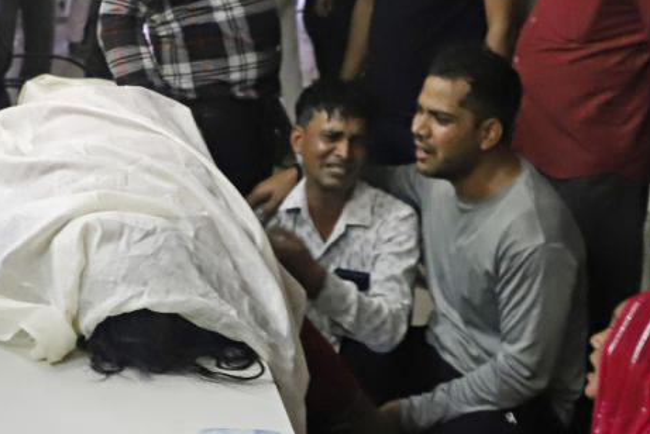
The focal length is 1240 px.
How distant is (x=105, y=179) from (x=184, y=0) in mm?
914

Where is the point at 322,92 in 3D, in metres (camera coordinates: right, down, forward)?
(-0.01, -0.24, 2.39)

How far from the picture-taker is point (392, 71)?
116 inches

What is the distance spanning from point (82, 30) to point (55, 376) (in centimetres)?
541

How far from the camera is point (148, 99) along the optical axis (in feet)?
6.72

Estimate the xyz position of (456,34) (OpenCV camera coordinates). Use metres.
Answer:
(0.31, -0.43, 2.94)

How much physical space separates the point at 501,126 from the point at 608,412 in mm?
572

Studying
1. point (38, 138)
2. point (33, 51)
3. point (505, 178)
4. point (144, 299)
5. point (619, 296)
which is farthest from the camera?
point (33, 51)

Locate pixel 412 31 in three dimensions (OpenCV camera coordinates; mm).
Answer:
(206, -437, 2909)

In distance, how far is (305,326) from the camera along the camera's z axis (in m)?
2.09

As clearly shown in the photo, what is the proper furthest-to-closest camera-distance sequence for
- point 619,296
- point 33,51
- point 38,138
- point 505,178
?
1. point 33,51
2. point 619,296
3. point 505,178
4. point 38,138

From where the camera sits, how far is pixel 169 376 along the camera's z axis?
1589mm

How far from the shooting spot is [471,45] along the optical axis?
7.67 ft

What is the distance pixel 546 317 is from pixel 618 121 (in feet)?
1.82

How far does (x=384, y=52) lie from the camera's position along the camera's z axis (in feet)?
9.69

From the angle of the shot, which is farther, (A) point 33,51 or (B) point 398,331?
(A) point 33,51

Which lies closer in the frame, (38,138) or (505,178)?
(38,138)

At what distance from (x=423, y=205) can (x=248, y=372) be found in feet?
3.13

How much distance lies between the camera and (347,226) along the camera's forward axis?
2.42 m

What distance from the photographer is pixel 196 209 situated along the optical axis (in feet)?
5.57

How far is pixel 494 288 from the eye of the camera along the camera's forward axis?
7.33ft

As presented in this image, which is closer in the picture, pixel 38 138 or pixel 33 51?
pixel 38 138

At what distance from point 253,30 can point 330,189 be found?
0.41 meters
